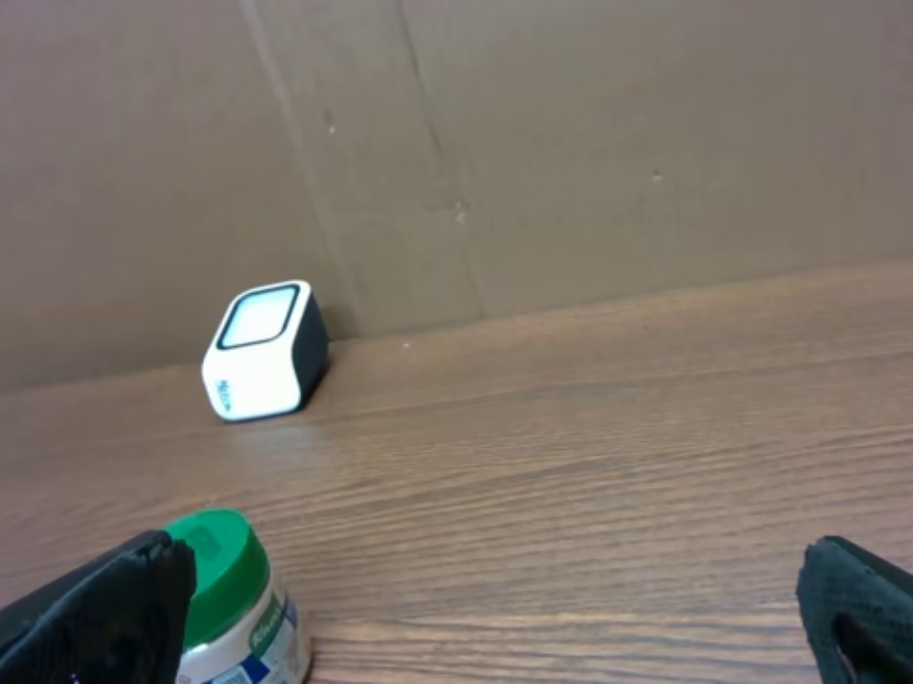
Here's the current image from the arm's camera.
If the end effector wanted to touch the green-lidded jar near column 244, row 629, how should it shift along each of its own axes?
left 11.4 cm, down 15.3 cm, forward 11.6 cm

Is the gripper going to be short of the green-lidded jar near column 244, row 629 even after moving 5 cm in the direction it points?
yep

